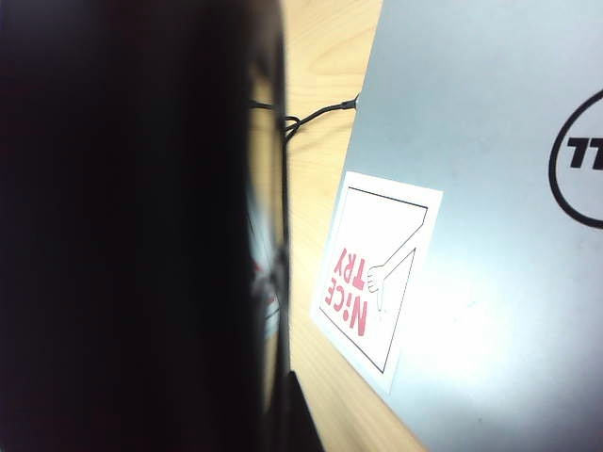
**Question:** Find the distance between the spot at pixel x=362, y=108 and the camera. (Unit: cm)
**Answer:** 25.1 centimetres.

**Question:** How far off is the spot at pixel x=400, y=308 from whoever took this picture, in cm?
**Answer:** 18.6 centimetres.

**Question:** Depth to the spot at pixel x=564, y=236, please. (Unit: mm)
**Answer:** 122 millimetres.

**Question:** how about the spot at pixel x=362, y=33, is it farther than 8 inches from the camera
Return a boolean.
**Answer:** True

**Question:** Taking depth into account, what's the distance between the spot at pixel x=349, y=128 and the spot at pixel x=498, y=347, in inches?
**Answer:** 8.1 inches.

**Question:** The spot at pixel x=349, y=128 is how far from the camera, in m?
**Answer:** 0.311 metres.

